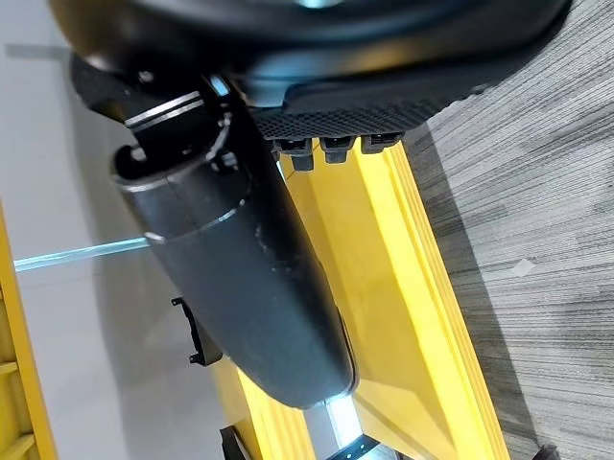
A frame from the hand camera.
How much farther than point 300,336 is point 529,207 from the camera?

My estimate is 54.6 cm.

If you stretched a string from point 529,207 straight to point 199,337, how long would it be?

Roughly 71.8 cm.

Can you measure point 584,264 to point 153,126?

That's roughly 76.4 cm.

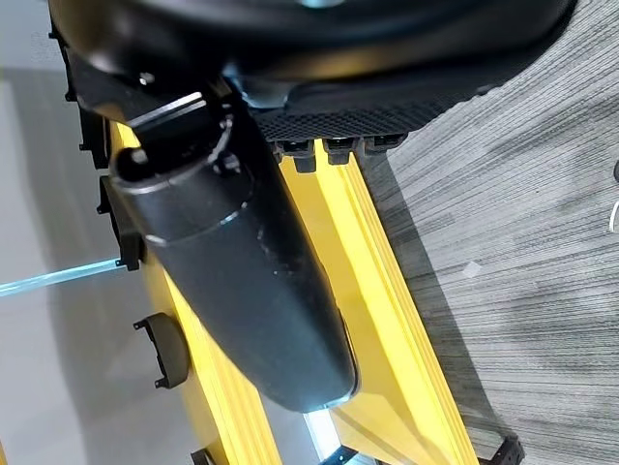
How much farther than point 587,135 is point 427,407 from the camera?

My estimate is 10.9 cm.

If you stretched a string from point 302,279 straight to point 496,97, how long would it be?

Roughly 73.2 cm.

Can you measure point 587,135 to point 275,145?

That's roughly 65.8 cm.

